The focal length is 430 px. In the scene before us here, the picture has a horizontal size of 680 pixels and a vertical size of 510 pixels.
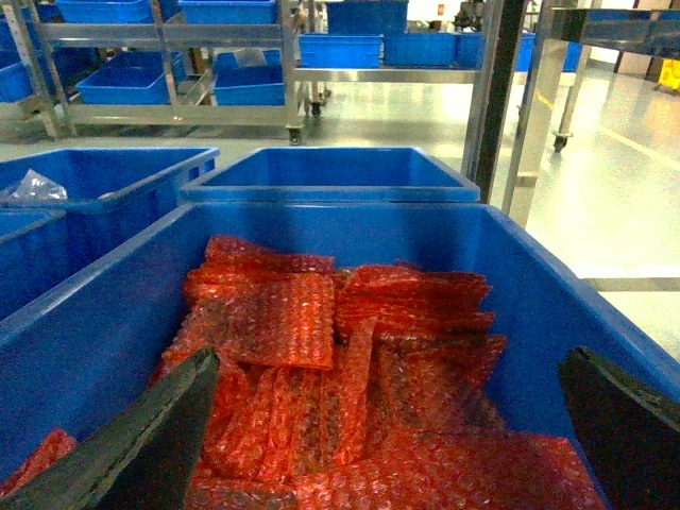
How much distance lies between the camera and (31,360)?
23.3 centimetres

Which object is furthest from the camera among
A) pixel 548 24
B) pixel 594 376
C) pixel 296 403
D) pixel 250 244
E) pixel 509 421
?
pixel 548 24

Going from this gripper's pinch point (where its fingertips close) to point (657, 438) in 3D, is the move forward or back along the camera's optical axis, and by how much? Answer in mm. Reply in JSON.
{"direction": "back", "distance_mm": 27}

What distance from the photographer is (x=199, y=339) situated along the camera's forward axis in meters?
0.355

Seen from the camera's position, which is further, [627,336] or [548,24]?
[548,24]

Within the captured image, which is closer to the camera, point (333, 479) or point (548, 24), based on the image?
point (333, 479)

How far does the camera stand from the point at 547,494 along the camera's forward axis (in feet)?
0.706

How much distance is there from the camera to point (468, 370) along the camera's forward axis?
38.5 centimetres

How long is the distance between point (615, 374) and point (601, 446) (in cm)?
1.5

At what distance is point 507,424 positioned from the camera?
0.355m

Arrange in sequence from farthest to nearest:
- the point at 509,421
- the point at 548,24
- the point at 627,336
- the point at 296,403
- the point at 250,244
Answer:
the point at 548,24 > the point at 250,244 > the point at 509,421 > the point at 296,403 > the point at 627,336

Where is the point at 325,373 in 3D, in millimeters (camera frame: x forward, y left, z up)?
(325, 16, -84)

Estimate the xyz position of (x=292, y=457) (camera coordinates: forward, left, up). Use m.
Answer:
(0.251, 0.032, -0.114)

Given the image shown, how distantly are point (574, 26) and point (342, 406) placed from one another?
25.21 inches

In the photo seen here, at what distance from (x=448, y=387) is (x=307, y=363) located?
121 millimetres

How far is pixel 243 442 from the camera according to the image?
25.3 cm

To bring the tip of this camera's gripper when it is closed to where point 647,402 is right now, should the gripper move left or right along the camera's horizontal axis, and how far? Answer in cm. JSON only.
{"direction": "right", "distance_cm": 4.9}

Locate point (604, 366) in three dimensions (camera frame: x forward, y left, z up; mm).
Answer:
(91, -55, -22)

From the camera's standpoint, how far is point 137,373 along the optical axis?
1.103 feet

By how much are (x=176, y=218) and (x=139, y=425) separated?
383 millimetres

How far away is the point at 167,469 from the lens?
0.077 metres

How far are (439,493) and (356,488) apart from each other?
0.042 meters

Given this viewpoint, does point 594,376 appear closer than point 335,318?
Yes

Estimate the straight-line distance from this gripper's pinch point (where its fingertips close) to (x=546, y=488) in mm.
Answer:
177

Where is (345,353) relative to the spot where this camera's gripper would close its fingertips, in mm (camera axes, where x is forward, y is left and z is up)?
(242, 10, -49)

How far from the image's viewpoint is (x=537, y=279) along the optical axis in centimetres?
32.5

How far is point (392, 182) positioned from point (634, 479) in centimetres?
87.6
